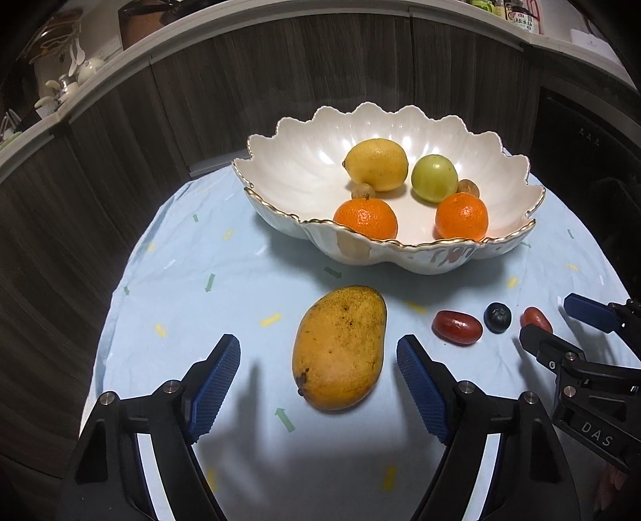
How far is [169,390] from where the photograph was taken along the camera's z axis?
0.215ft

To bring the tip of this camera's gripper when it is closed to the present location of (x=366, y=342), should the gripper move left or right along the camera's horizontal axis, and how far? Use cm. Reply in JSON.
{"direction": "right", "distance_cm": 2.5}

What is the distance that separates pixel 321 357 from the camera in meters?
0.110

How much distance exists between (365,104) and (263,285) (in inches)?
11.15

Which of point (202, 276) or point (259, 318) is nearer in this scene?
point (259, 318)

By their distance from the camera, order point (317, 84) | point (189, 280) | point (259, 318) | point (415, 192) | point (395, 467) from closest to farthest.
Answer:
point (395, 467)
point (259, 318)
point (189, 280)
point (415, 192)
point (317, 84)

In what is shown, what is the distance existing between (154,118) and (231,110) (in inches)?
8.15

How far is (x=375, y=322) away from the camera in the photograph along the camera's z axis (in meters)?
0.128

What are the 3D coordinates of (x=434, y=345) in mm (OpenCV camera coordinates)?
(74, 46, 138)

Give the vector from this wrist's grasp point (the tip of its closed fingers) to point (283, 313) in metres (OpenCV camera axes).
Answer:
(-0.023, -0.007, 0.036)

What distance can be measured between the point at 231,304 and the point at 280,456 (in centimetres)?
11.1

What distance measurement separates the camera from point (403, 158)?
208mm

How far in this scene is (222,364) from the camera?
8.9 centimetres

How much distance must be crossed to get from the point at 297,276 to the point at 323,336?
7.7cm

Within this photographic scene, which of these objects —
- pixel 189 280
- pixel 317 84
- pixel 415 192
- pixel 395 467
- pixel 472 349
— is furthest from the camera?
pixel 317 84

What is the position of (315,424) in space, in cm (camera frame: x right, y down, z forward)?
(-0.1, 8.3, 11.7)

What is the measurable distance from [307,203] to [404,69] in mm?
467

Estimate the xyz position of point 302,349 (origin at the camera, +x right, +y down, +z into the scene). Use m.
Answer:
(-0.007, 0.038, 0.118)

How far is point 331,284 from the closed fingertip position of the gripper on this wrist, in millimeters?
56

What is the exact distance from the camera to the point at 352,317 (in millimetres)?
127

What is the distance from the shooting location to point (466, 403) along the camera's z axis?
0.061 m

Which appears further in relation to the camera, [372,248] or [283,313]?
[283,313]

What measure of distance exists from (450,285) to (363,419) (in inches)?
4.43

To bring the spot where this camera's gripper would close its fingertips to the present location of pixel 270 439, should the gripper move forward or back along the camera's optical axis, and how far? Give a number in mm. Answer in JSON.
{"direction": "back", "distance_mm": 18}

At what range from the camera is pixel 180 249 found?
0.223m

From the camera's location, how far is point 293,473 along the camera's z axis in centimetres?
9.9

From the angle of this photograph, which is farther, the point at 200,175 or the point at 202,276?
the point at 200,175
